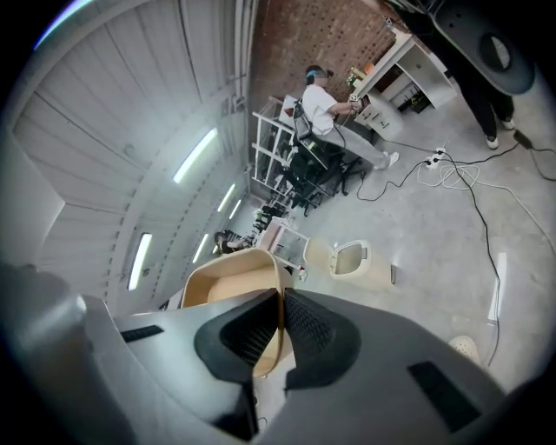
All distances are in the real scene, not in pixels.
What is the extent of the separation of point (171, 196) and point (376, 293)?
3256mm

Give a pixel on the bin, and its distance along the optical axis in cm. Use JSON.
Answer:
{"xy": [352, 258], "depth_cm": 73.6}

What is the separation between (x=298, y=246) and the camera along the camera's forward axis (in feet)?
8.26

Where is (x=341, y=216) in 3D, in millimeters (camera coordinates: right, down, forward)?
(780, -78, 1654)

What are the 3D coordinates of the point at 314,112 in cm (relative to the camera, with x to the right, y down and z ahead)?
(29.6, -100.9, 98.8)

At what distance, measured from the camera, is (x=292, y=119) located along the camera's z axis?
1.72 m

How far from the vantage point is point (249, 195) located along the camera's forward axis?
458.6cm

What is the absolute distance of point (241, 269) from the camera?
6.30 inches

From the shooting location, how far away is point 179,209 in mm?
2494

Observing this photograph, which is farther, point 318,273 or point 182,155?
point 182,155

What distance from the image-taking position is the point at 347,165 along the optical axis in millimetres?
1900

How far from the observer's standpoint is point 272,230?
1.93 m

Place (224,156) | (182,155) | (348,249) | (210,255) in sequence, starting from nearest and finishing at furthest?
(348,249) → (182,155) → (224,156) → (210,255)

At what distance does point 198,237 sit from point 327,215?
4.12 meters

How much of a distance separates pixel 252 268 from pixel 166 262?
404.1 cm

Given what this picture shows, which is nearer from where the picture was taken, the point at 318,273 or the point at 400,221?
the point at 400,221

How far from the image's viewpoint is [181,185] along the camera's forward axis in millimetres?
2220

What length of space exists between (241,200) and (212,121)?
274.5 centimetres
